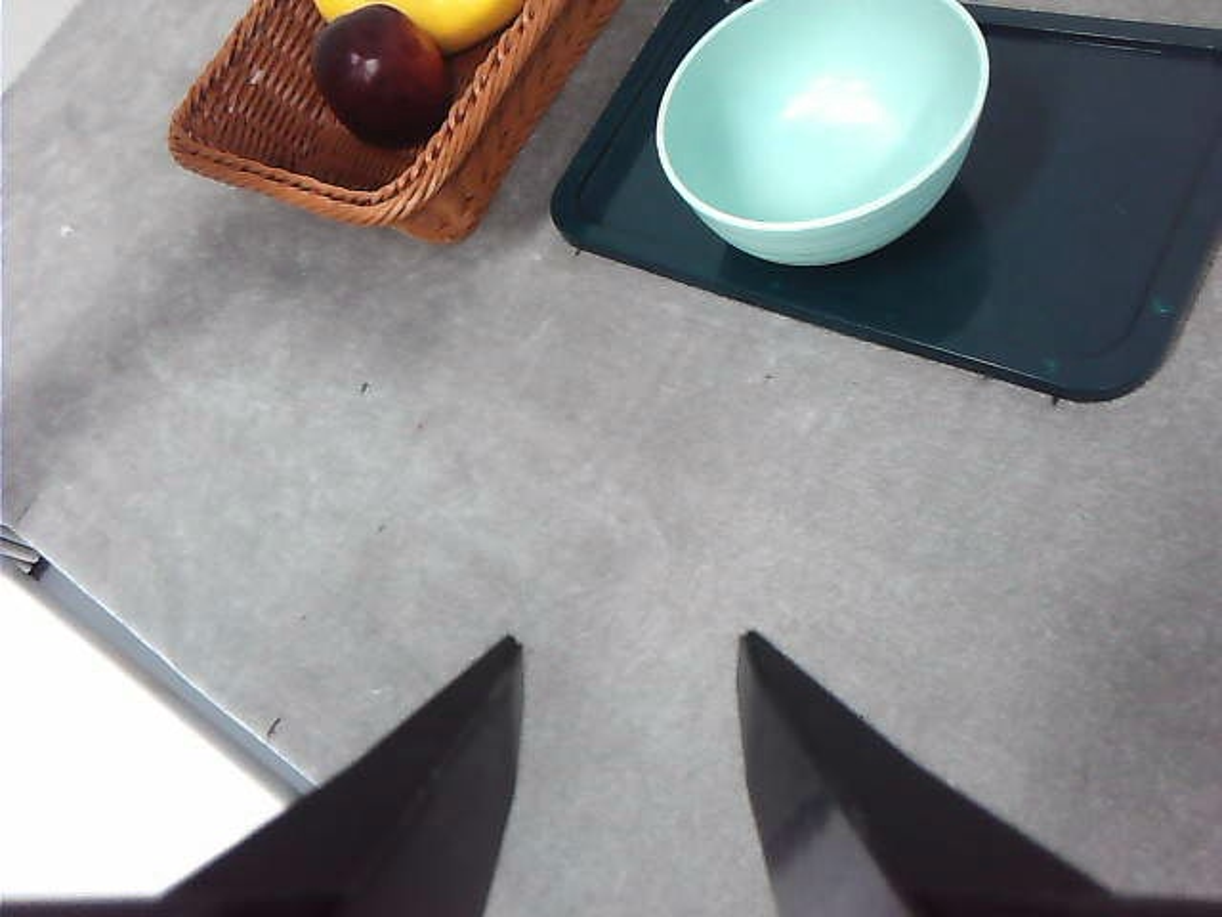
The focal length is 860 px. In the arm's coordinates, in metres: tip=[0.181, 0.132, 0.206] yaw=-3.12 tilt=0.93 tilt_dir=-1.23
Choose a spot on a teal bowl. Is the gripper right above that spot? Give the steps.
Teal bowl: at (825, 119)
Spot straight below the gripper: (846, 807)
Error right in the image ≈ 0.024 m, after correcting for the viewing angle (in raw pixels, the point is left of the landing spot)
Error up in the image ≈ 0.272 m
Image right, in the arm's axes = (cos(yaw), sin(yaw)) = (cos(-3.12), sin(-3.12)) = (-1.000, -0.022)
Image up, in the arm's axes = (-sin(yaw), cos(yaw)) = (0.022, -1.000)
Move = error right · image right + error up · image up = 0.024 · (-1.000, -0.022) + 0.272 · (0.022, -1.000) = (-0.018, -0.273) m
Goal = tip + move = (0.181, 0.132) + (-0.018, -0.273) = (0.163, -0.141) m
Distance to move = √((-0.018)² + (-0.273)²) = 0.274 m
Lined up (within 0.02 m)? 0.274 ≥ 0.02, so no
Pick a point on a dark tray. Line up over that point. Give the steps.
Dark tray: at (1089, 287)
Spot straight below the gripper: (846, 807)
Error right in the image ≈ 0.105 m
Error up in the image ≈ 0.171 m
Image right, in the arm's axes = (cos(yaw), sin(yaw)) = (cos(-3.12), sin(-3.12)) = (-1.000, -0.022)
Image up, in the arm's axes = (-sin(yaw), cos(yaw)) = (0.022, -1.000)
Move = error right · image right + error up · image up = 0.105 · (-1.000, -0.022) + 0.171 · (0.022, -1.000) = (-0.101, -0.173) m
Goal = tip + move = (0.181, 0.132) + (-0.101, -0.173) = (0.080, -0.041) m
Distance to move = √((-0.101)² + (-0.173)²) = 0.200 m
Lined up before moving (within 0.02 m)? 0.200 ≥ 0.02, so no
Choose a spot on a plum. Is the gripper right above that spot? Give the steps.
Plum: at (384, 71)
Spot straight below the gripper: (846, 807)
Error right in the image ≈ -0.171 m
Error up in the image ≈ 0.326 m
Image right, in the arm's axes = (cos(yaw), sin(yaw)) = (cos(-3.12), sin(-3.12)) = (-1.000, -0.022)
Image up, in the arm's axes = (-sin(yaw), cos(yaw)) = (0.022, -1.000)
Move = error right · image right + error up · image up = -0.171 · (-1.000, -0.022) + 0.326 · (0.022, -1.000) = (0.178, -0.322) m
Goal = tip + move = (0.181, 0.132) + (0.178, -0.322) = (0.359, -0.190) m
Distance to move = √(0.178² + (-0.322)²) = 0.368 m
Lined up (within 0.02 m)? 0.368 ≥ 0.02, so no
